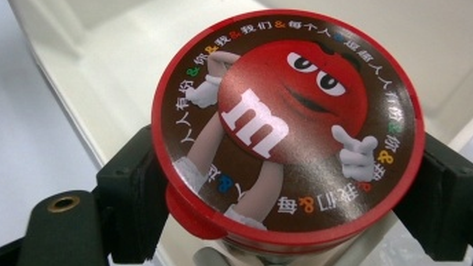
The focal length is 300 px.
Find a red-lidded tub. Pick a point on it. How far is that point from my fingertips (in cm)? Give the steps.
Where the fingertips would meet: pixel (284, 152), depth ≈ 11.2 cm
Red-lidded tub: pixel (288, 119), depth ≈ 7.5 cm
Forward = object depth − fingertip depth = 7.5 − 11.2 = -3.7 cm
Right of the fingertips ≈ -0.2 cm
Down from the fingertips ≈ -1.1 cm
Distance = √(forward² + right² + down²) = √((-3.7)² + (-0.2)² + (-1.1)²) = 3.9 cm
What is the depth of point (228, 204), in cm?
6.5
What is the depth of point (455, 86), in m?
0.188
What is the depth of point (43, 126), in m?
0.227
